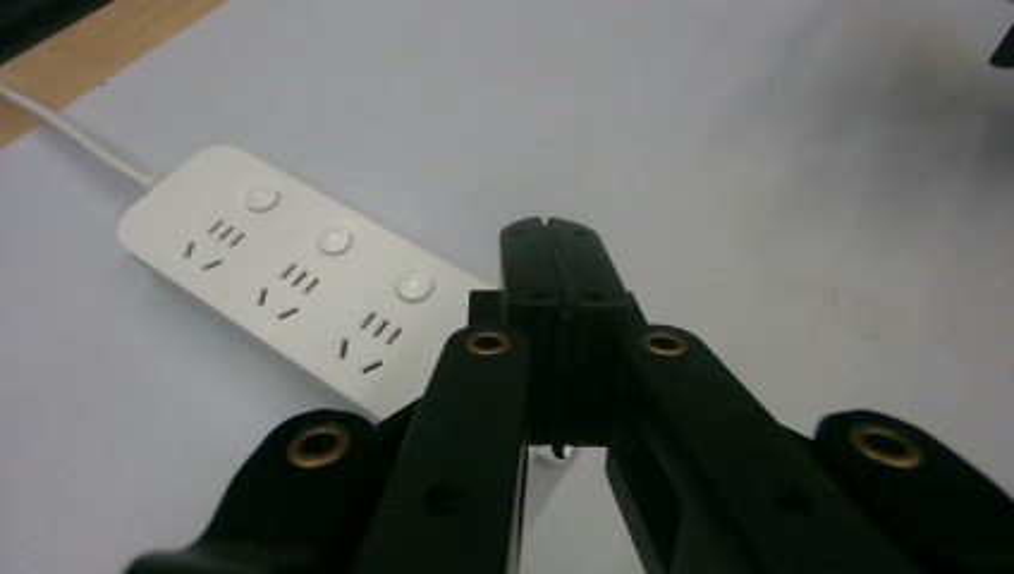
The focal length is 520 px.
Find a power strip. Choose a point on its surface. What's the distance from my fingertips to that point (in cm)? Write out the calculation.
Where the fingertips would meet: pixel (553, 296), depth ≈ 11.2 cm
Power strip: pixel (350, 300), depth ≈ 20.9 cm
Forward = object depth − fingertip depth = 20.9 − 11.2 = 9.7 cm
Right of the fingertips ≈ -7.3 cm
Down from the fingertips ≈ 0.3 cm
Total distance = √(forward² + right² + down²) = √(9.7² + (-7.3)² + 0.3²) = 12.1 cm
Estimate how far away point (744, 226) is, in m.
0.268
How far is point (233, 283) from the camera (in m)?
0.211
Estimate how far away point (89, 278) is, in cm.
24.4
